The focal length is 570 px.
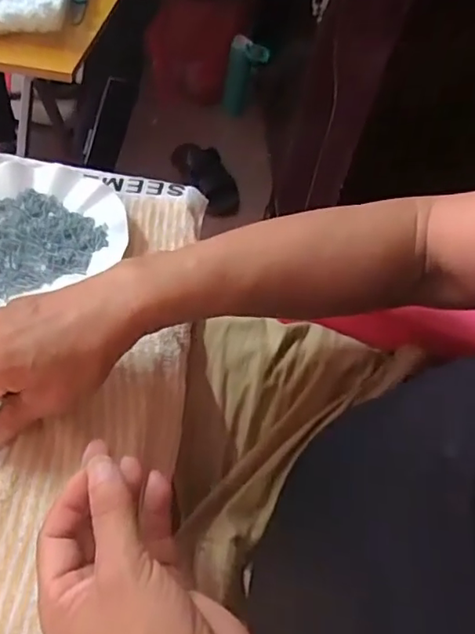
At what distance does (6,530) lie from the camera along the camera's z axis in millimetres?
345

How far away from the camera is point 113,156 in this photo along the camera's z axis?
161.4cm

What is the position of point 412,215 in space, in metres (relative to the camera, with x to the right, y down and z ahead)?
(0.118, -0.077, 0.423)

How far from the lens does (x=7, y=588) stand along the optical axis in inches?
12.97

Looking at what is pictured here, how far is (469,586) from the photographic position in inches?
11.76

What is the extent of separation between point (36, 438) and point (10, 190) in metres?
0.250

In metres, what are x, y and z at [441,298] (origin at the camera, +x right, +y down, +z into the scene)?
(0.142, -0.020, 0.451)

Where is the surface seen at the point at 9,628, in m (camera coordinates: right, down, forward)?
(-0.127, 0.165, 0.319)

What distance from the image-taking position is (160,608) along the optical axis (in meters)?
0.269

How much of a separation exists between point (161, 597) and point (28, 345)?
14.7 cm

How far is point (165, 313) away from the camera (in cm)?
36.8

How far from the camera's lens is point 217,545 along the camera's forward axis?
16.80 inches

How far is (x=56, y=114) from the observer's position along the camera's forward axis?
141.4 cm

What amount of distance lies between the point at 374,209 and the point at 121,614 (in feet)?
1.007

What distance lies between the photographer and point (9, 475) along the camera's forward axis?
1.188 feet
